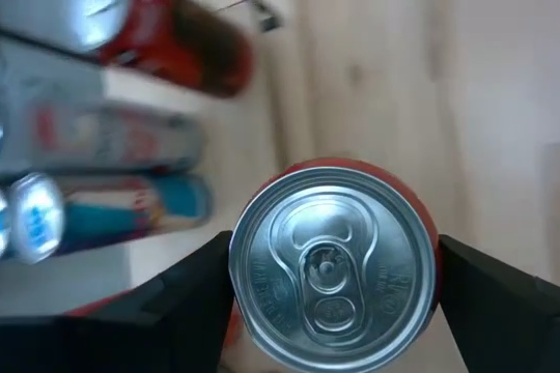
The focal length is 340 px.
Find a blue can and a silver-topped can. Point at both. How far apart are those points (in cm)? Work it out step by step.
Blue can: pixel (77, 212), depth ~ 19.8 cm
Silver-topped can: pixel (35, 196), depth ~ 20.0 cm
Offset across the image ~ 2.8 cm
Depth offset = 20.0 - 19.8 = 0.2 cm
Straight-line distance = sqrt(offset across the image**2 + depth offset**2) = sqrt(2.8**2 + 0.2**2) = 2.8 cm
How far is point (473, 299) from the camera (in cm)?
8.2
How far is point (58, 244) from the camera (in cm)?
19.3
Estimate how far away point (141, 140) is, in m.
0.25
